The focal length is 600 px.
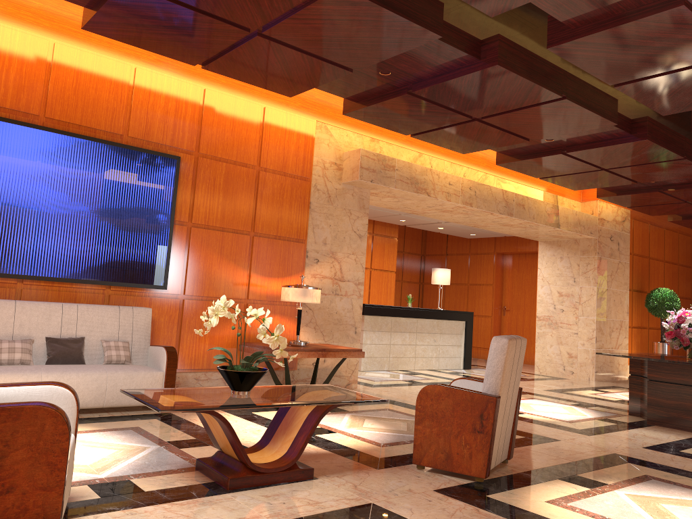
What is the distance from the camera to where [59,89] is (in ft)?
19.1

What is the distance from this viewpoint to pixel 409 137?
8.94 metres

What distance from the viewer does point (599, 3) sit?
4.31m

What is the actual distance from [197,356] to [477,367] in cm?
747

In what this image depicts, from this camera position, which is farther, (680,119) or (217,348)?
(680,119)

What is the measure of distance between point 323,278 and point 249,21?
383cm

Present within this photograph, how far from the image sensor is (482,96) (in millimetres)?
6051

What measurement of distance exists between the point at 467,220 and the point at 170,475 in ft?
25.7

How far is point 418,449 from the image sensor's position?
163 inches

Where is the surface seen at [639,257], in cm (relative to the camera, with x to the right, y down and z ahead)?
(659, 48, 1345)

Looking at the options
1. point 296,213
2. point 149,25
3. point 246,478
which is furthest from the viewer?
point 296,213

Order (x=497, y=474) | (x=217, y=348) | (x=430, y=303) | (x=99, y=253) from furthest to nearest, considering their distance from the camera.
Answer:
(x=430, y=303) → (x=99, y=253) → (x=497, y=474) → (x=217, y=348)

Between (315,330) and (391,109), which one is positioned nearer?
(391,109)

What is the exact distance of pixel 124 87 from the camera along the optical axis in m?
6.24

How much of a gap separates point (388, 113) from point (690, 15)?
3.23 meters

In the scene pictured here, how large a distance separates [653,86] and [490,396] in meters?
3.43

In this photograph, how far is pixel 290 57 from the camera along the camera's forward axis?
540 cm

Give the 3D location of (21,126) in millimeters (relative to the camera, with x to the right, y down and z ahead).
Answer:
(-3011, -1011, 5563)

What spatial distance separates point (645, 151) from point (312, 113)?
425cm

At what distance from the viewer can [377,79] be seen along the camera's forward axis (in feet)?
19.8

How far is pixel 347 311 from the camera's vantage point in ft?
26.4

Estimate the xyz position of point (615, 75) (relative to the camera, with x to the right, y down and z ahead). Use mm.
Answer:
(2389, -1418, 5300)

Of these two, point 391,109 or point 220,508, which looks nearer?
point 220,508
